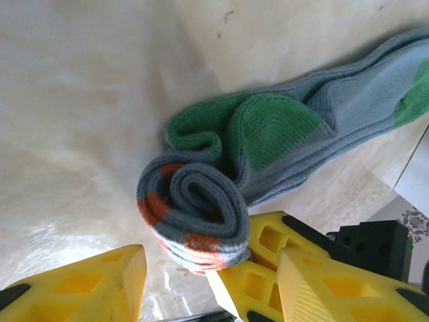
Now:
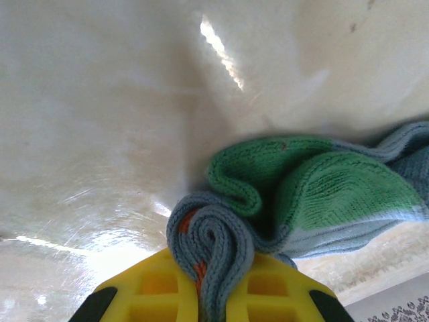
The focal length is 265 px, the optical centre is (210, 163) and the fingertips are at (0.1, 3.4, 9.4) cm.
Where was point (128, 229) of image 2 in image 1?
[74, 214]
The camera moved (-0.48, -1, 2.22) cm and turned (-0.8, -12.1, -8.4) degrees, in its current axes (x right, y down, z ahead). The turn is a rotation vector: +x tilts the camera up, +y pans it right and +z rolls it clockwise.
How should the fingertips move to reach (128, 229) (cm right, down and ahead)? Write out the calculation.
Match in image 1: (74, 214)
Lens distortion: small
Corrected for the turn = (74, 214) rotated by (0.8, 12.1, 8.4) degrees = (134, 191)
Disparity in y = 191 - 229 = -38 px
Pixels from centre = 191 - 163 = 28 px
Depth = (focal length × move down - pixels from centre × move ahead) / disparity = (265 × (-1) - 28 × 2.22) / (-38) = (-265 - 62.16) / (-38) = -327.16 / (-38) = 8.6 cm
Right of the camera = (x - centre x) × depth / focal length = (128 - 210) × 8.6 / 265 = -2.7 cm
Down from the camera = (y - centre y) × depth / focal length = (229 - 163) × 8.6 / 265 = 2.1 cm
Offset = (right, down, depth) - fingertips = (-2.7, 2.1, 8.6) - (0.1, 3.4, 9.4) = (-2.8, -1.3, -0.8) cm
Would closing now pinch that exact spot? maybe
